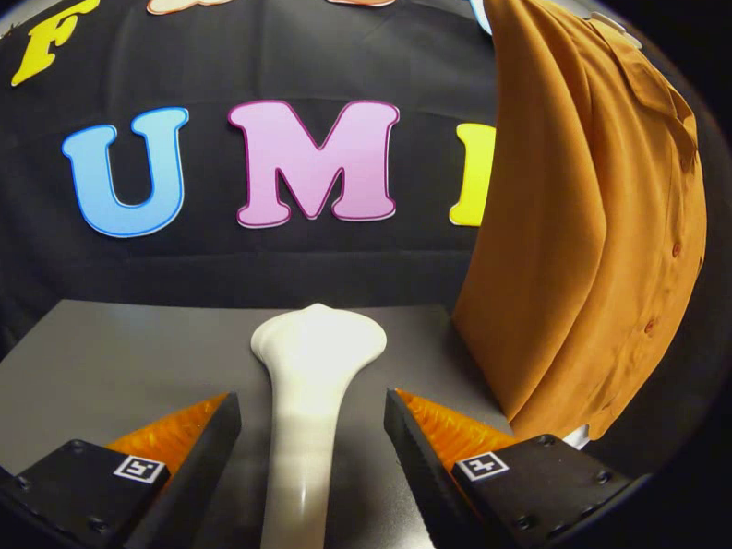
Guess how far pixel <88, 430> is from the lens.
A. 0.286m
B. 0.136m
B
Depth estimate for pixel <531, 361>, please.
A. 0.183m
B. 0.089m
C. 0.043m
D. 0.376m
A
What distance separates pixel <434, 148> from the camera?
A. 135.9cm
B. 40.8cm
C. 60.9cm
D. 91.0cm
C
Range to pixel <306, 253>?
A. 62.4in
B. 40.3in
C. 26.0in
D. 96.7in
C
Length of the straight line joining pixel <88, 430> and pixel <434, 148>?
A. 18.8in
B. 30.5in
B
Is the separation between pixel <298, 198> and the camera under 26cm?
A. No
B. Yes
A
